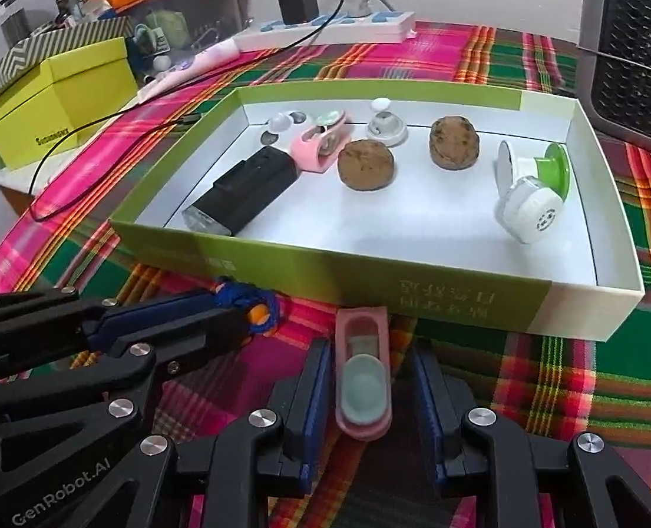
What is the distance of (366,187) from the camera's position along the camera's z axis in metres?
0.187

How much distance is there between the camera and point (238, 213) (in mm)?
185

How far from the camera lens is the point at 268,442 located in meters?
0.076

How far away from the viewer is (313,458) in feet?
0.246

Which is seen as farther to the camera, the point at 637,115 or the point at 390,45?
the point at 390,45

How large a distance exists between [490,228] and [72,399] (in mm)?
179

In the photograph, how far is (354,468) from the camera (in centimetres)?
10.9

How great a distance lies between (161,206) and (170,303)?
92 mm

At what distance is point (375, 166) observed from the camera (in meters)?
0.178

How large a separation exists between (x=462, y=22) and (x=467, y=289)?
524 millimetres

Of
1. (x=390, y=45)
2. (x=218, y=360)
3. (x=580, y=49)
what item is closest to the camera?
(x=218, y=360)

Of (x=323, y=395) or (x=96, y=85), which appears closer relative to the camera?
(x=323, y=395)

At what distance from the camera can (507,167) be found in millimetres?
150

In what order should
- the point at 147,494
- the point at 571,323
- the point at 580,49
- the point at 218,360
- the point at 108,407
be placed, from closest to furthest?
the point at 147,494
the point at 108,407
the point at 571,323
the point at 218,360
the point at 580,49

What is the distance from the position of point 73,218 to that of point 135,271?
13.2 centimetres

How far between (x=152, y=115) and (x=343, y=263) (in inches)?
13.72

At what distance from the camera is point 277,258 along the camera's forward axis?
0.136 m

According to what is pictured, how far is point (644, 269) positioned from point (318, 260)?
155mm

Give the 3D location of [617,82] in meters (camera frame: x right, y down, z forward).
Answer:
(0.185, -0.119, 0.156)

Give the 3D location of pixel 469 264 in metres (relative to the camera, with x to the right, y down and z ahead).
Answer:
(0.063, 0.000, 0.150)

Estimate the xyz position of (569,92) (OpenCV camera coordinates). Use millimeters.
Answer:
(200, -144, 226)

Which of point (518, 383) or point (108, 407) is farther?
point (518, 383)

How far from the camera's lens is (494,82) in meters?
0.262
